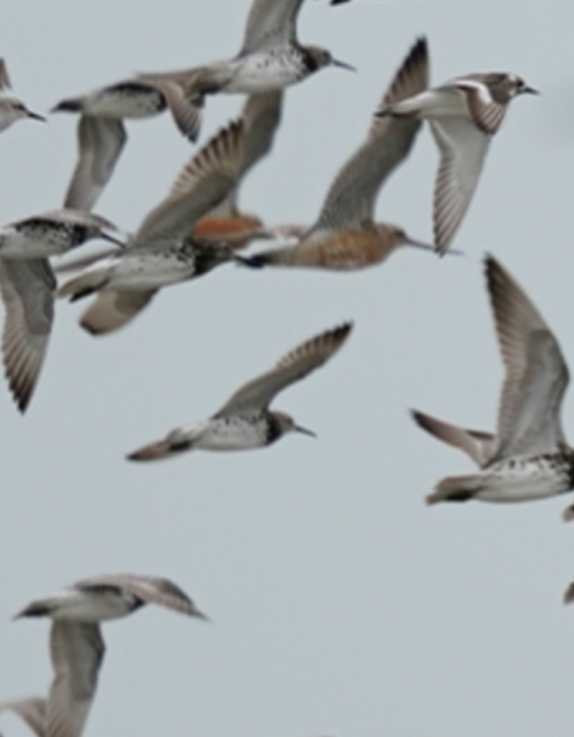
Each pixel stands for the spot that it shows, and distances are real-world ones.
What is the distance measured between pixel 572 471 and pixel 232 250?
219cm

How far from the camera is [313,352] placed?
18.1 metres

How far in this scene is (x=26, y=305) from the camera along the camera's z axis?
63.5ft

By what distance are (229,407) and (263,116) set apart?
2.06m

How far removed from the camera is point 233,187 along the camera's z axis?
17936 millimetres

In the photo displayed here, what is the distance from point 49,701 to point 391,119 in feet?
12.3

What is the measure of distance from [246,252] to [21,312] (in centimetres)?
123

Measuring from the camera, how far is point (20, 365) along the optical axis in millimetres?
19286

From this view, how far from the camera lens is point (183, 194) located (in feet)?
59.4

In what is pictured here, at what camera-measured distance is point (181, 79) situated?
1950cm

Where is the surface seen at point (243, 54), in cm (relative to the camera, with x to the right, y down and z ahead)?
(-22, -164, 1941)

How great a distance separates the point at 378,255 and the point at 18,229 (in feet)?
8.26

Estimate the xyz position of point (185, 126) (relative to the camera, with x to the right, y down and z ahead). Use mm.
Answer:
(-535, -1273, 19542)

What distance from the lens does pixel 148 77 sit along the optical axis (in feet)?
65.6

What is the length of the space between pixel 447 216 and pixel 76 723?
3214mm

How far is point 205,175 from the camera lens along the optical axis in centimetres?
1797

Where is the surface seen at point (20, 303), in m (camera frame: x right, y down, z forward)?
(-1.39, -0.34, 19.34)

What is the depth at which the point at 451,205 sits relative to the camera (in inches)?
754
